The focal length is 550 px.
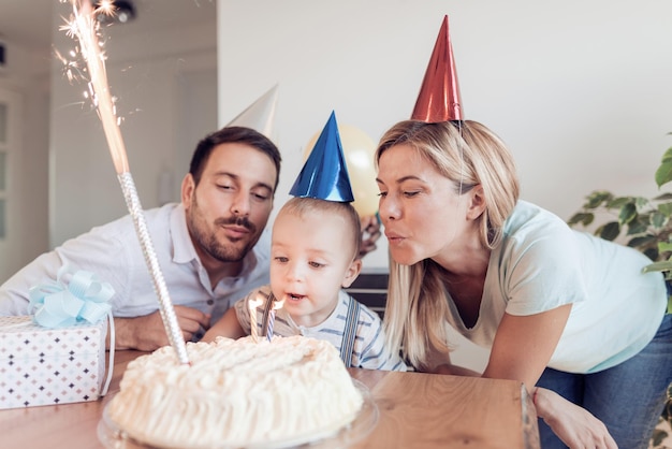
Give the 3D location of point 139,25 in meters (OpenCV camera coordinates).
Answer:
(-0.50, -0.50, 1.39)

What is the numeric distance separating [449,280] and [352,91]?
47.7 inches

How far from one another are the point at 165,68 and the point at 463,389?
2.49 meters

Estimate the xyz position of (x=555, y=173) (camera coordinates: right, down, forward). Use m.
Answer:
(0.83, -0.19, 2.08)

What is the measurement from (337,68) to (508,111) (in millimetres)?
735

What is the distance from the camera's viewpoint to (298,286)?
45.3 inches

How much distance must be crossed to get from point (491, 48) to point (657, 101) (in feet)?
2.03

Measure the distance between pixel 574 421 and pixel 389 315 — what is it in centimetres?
45

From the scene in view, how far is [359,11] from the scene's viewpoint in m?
2.32

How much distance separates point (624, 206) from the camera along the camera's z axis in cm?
173

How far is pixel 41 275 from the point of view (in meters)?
1.47

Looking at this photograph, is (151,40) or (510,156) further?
(151,40)

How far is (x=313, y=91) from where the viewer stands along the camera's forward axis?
2406 mm

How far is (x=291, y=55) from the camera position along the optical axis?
2.46m

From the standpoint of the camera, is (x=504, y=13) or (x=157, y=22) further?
(x=504, y=13)

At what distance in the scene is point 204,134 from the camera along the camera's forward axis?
3053 millimetres

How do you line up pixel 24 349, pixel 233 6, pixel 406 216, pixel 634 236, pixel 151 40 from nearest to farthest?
pixel 24 349 → pixel 406 216 → pixel 151 40 → pixel 634 236 → pixel 233 6

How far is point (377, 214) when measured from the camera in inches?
69.7

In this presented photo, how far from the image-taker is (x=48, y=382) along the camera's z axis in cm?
83

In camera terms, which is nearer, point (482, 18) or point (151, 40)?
point (151, 40)

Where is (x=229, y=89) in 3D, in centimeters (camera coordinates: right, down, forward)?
(-51, -64, 261)

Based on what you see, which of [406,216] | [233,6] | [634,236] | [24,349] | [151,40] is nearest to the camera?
[24,349]

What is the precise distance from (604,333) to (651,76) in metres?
1.09
